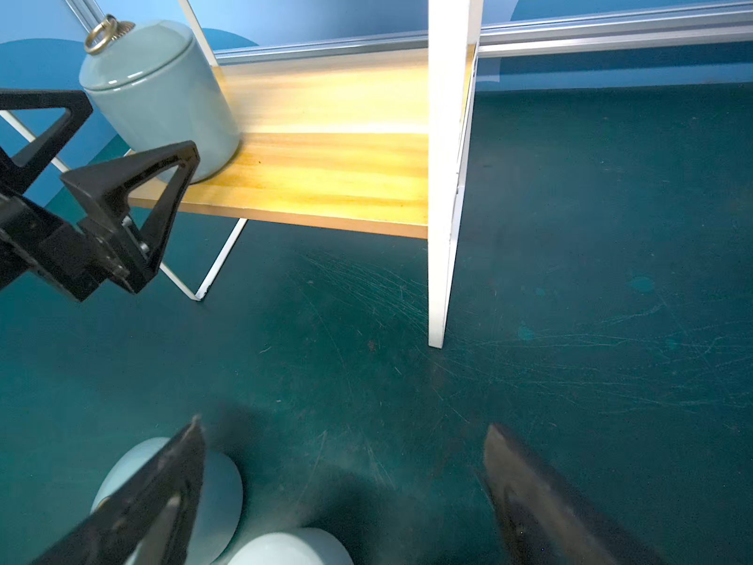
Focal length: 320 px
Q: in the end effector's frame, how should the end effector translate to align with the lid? Just 4.9 inches to the left and 4.5 inches up.
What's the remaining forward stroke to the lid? 6.5 inches or so.
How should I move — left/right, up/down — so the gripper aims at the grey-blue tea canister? Correction is 4.6 inches to the left and 3.9 inches up.
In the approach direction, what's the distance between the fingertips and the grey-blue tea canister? Estimated 6.2 inches.
